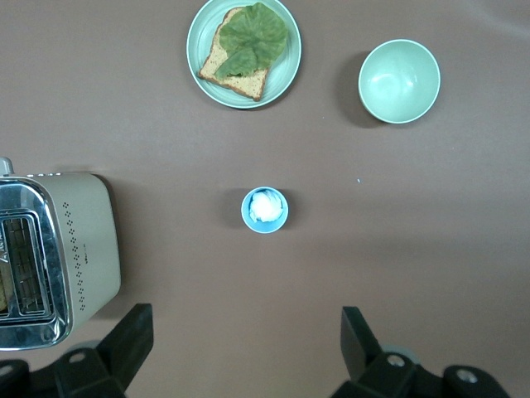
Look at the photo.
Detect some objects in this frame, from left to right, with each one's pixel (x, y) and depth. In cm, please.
- silver toaster: [60, 260]; 45.2 cm
- light green plate: [204, 26]; 55.6 cm
- bread slice: [252, 86]; 55.7 cm
- green lettuce leaf: [255, 36]; 54.3 cm
- small blue bowl: [260, 227]; 57.1 cm
- white cream: [266, 206]; 58.6 cm
- mint green bowl: [400, 79]; 56.4 cm

